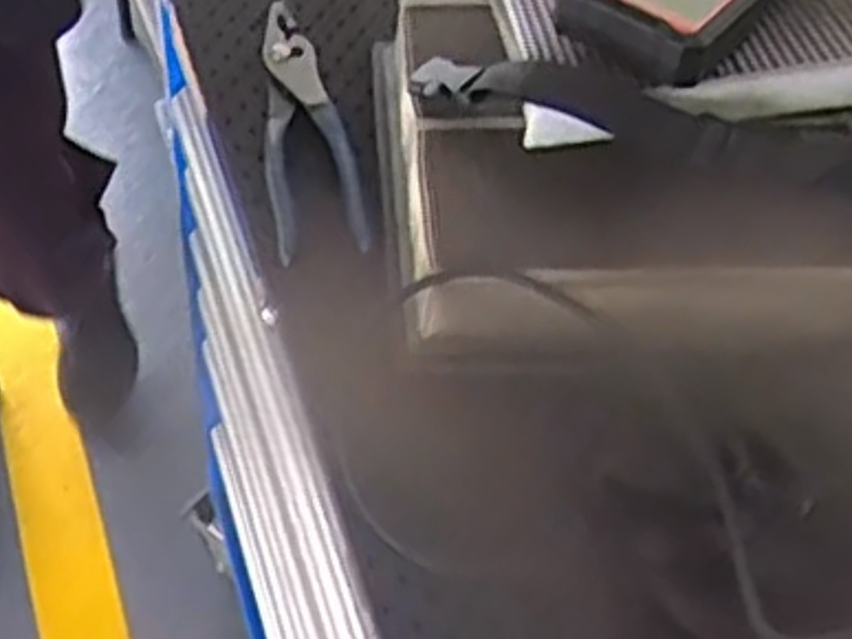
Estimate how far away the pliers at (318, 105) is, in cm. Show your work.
Edge pixels: (277, 0), (364, 252)
Real size across the view ≈ 15.2 cm
Size in the image = √((364 - 277)² + (252 - 0)²) = 267 px
Focal length ≈ 1240 px
Depth = focal length · real size / size in the image = 1240 · 15.2 / 267 = 70.6 cm
